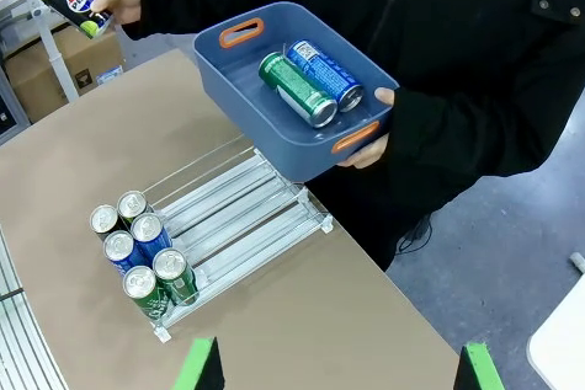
Give the 3D distance separating the green can near x=314, y=106 and the blue can near x=303, y=54. Measure in centimetres. Number only.
Answer:
10.7
Looking at this photo, what's the depth of the blue can near x=303, y=54 in centimetres? Number only.
Answer:
64.3
Is the width of the green can near x=314, y=106 above 9.6 centimetres? Yes or no?
Answer:
no
